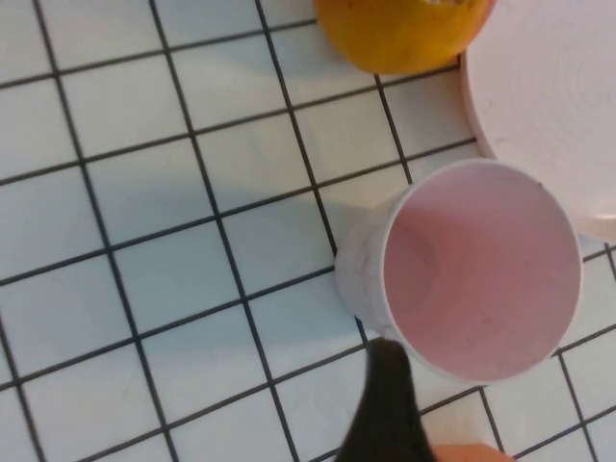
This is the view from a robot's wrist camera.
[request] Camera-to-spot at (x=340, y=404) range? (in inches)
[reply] 11.3
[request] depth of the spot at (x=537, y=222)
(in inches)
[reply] 9.1
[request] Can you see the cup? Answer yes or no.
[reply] Yes
